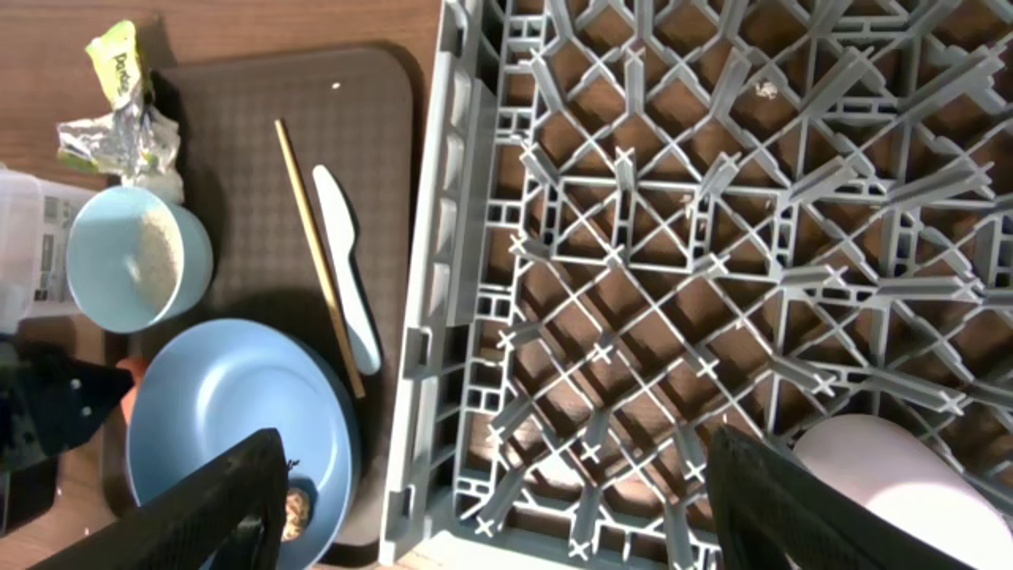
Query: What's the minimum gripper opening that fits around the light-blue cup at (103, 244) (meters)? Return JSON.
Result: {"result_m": 0.120}
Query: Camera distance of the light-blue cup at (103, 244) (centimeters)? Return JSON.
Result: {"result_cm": 44.5}
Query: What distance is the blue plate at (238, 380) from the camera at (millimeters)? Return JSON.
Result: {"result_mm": 431}
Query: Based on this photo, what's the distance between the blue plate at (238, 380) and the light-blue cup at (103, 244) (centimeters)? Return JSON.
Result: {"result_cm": 17.2}
